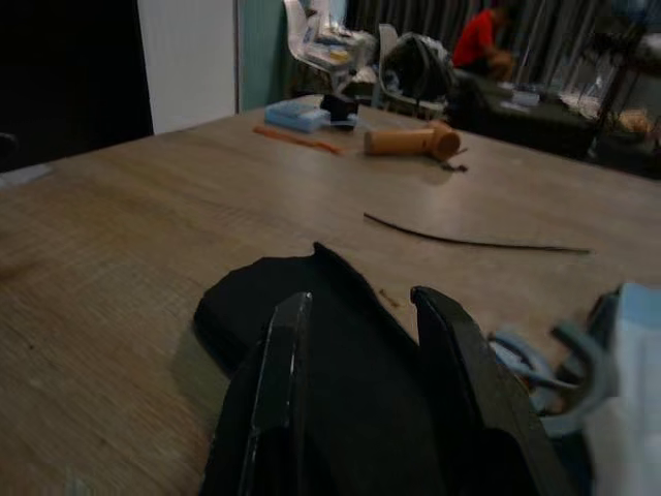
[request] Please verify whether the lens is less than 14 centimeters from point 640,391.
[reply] no
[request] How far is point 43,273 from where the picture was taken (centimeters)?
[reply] around 26.7 centimeters
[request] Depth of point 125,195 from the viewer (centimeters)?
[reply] around 36.4 centimeters
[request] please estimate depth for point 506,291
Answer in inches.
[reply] around 11.8 inches
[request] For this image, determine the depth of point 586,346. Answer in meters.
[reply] around 0.199 meters
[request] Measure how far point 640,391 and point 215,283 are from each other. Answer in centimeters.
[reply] around 23.0 centimeters
